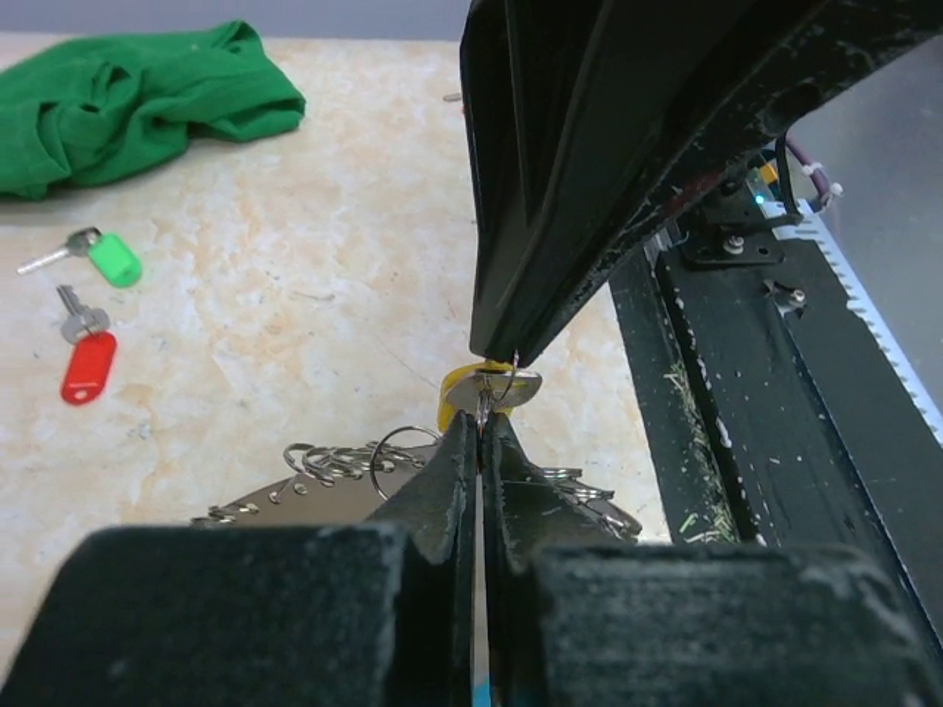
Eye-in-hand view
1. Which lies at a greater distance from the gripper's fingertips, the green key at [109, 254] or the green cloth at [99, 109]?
the green cloth
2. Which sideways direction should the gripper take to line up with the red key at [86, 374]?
left
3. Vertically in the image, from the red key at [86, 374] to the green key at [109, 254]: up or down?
up
